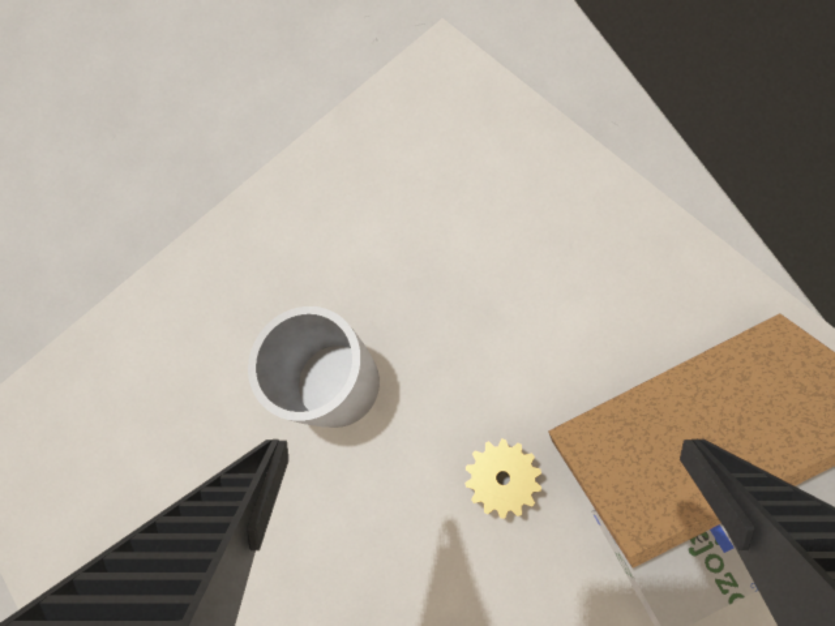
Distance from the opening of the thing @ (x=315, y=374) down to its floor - 0.05 m
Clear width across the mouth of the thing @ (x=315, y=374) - 0.05 m
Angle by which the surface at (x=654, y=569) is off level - 0 degrees
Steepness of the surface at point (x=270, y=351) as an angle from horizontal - 88 degrees
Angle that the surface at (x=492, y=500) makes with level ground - 0 degrees
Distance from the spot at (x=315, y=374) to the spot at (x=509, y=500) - 0.12 m
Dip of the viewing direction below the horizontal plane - 70 degrees
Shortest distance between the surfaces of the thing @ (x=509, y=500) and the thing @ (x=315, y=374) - 0.06 m
